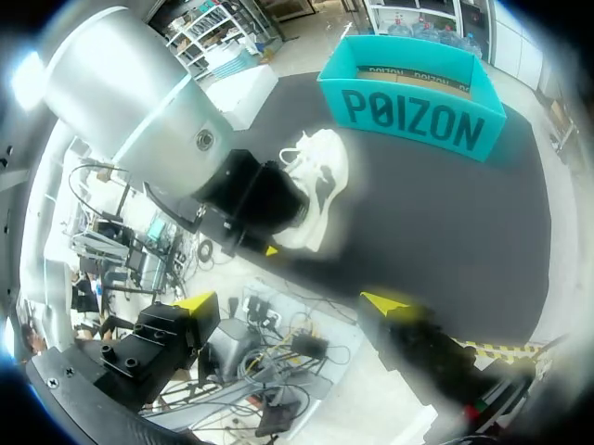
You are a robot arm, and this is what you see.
When pixel (179, 280) and pixel (154, 109) are compared by camera distance, the farther is pixel (179, 280).
The depth of pixel (372, 273) is 34 centimeters.
The depth of pixel (279, 199) is 21 centimeters.
The distance from the camera to pixel (283, 352) is 95 centimeters.
The scene depth at pixel (233, 342) is 90 centimeters.
Pixel (316, 240) appears at a camera distance of 38 centimeters.
